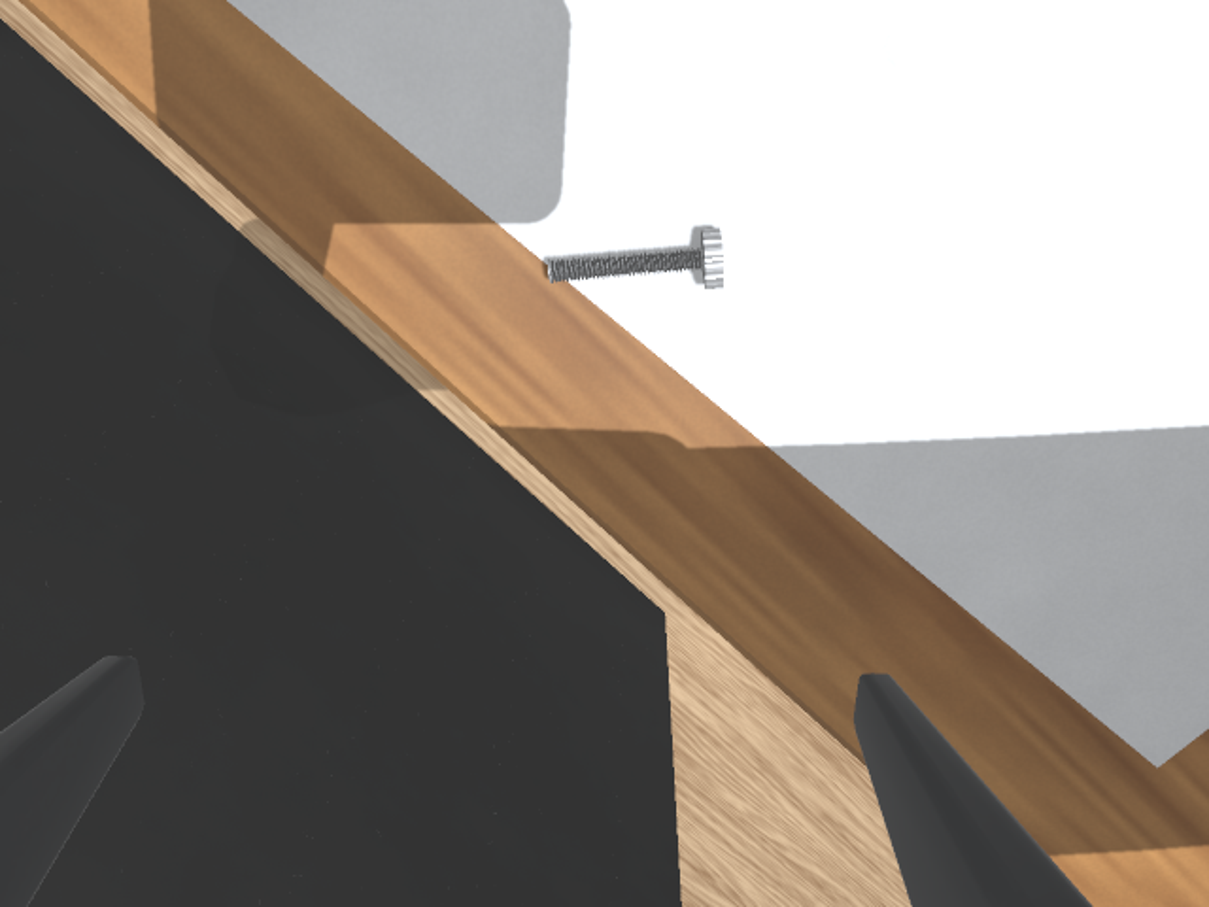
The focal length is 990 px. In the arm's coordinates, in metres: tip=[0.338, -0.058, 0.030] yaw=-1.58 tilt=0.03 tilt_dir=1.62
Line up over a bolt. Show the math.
Bolt: pixel (648, 263)
Spot straight below the gripper: (551, 456)
Error right in the picture: about 0.016 m
Error up in the picture: about 0.036 m
Picture right, in the arm's axes = (cos(yaw), sin(yaw)) = (cos(-1.58), sin(-1.58)) = (-0.009, -1.000)
Picture up, in the arm's axes = (-sin(yaw), cos(yaw)) = (1.000, -0.009)
Move = error right * picture right + error up * picture up = 0.016 * (-0.009, -1.000) + 0.036 * (1.000, -0.009) = (0.036, -0.016) m
New position = tip + move = (0.338, -0.058) + (0.036, -0.016) = (0.374, -0.074) m
Distance to move = sqrt(0.036^2 + (-0.016)^2) = 0.039 m
Lined up already (within 0.02 m)? 0.039 >= 0.02, so no
